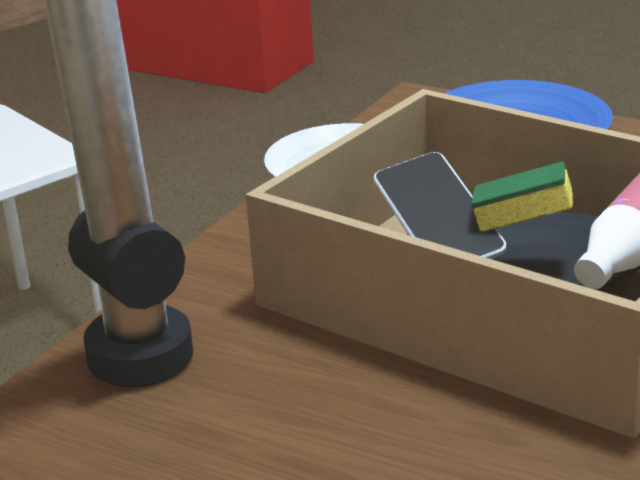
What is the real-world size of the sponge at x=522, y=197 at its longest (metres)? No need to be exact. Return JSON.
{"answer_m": 0.1}
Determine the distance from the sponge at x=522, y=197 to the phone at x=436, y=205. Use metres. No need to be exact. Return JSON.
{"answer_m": 0.1}
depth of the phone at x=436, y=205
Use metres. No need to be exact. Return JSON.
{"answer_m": 1.3}
